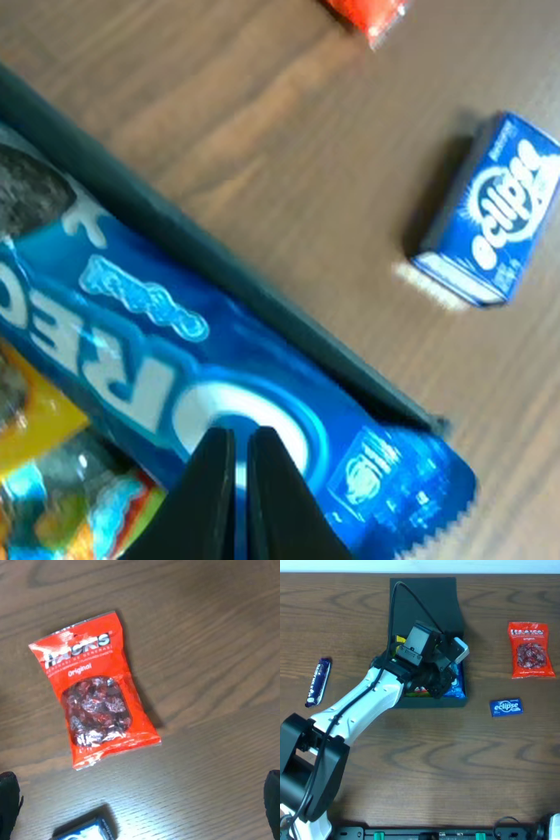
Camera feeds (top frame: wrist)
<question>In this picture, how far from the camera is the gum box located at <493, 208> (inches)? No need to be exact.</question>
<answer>I'd say 8 in.</answer>
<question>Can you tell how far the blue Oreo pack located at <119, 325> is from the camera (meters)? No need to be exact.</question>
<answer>That's 0.12 m.</answer>
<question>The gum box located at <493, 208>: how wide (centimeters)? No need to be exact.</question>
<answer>4 cm</answer>
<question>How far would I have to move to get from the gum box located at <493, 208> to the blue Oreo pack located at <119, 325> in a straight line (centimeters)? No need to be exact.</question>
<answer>My estimate is 16 cm.</answer>
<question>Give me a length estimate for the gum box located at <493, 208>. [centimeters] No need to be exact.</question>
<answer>8 cm.</answer>
